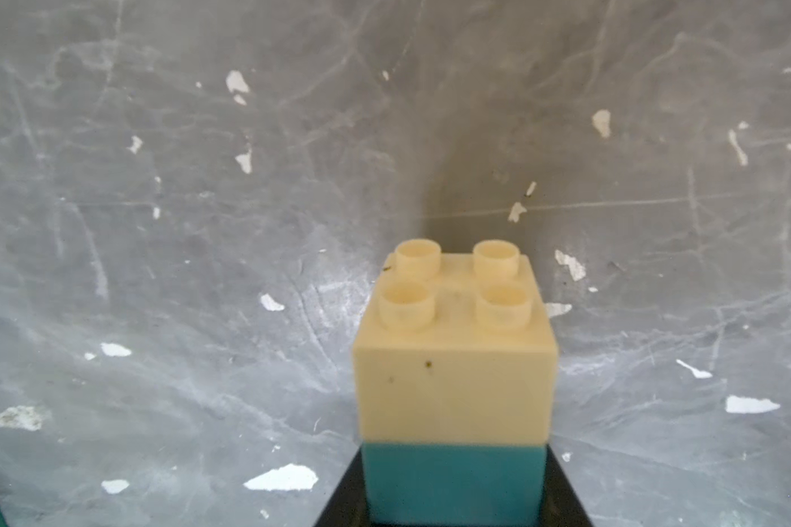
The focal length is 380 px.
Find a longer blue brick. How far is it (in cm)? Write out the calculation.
Location: (454, 486)
Opposite edges: (366, 484), (542, 487)
Span in the image = sqrt((542 - 366)^2 + (487 - 484)^2) = 176 px
Physical span ≈ 3.2 cm
Distance = focal length * physical span / span in the image = 380 * 3.2 / 176 = 6.9 cm
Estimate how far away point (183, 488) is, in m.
0.140
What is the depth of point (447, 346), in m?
0.062
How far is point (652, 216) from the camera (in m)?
0.101
